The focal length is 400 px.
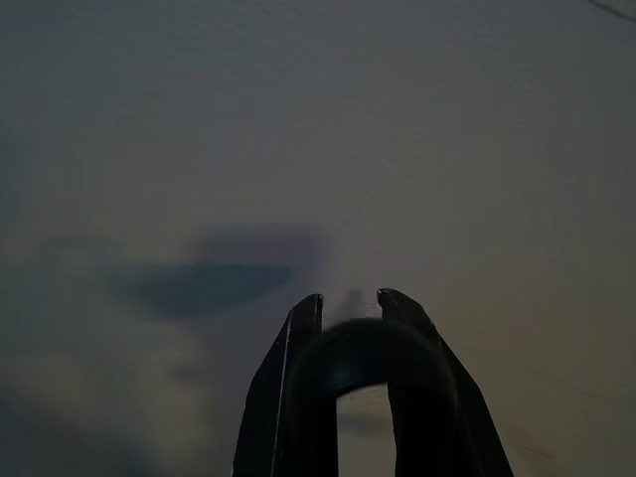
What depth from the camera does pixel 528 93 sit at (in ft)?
0.553

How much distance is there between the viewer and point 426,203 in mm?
190

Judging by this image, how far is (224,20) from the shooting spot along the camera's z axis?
0.564ft

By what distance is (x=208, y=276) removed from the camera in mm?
216

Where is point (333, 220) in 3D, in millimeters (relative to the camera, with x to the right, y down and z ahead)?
(7, -7, 196)

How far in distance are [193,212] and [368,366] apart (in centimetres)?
15.8

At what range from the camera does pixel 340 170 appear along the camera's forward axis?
0.189m

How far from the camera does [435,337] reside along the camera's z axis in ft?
0.262

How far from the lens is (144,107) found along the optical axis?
18.5 centimetres

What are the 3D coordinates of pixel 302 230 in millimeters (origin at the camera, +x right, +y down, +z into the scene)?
(-8, -2, 199)

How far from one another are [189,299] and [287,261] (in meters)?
0.064

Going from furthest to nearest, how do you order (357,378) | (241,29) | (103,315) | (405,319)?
(103,315)
(241,29)
(405,319)
(357,378)

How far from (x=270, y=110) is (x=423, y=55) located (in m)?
0.070

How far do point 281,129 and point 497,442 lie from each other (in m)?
0.151

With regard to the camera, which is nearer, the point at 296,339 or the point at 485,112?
the point at 296,339

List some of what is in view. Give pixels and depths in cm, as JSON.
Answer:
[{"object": "dark handle", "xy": [360, 360], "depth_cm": 6.5}]

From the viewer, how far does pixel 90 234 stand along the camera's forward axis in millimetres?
219

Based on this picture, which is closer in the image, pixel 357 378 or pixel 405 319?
pixel 357 378
